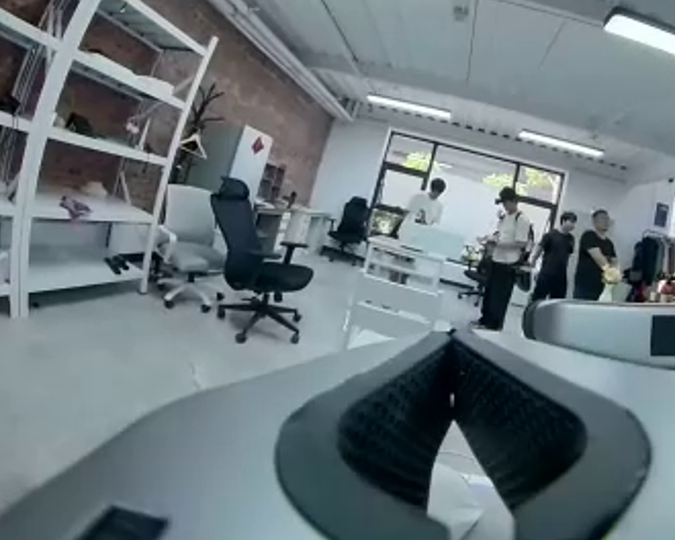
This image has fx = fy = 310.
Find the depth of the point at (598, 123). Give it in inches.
93.5 inches
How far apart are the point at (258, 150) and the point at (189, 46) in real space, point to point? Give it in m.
1.244 meters
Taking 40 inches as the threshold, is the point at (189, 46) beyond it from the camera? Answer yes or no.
yes
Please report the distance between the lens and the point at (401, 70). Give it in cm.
296.3 centimeters
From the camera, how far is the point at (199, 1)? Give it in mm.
2084 millimeters
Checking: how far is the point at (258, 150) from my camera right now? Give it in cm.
294.3 centimeters
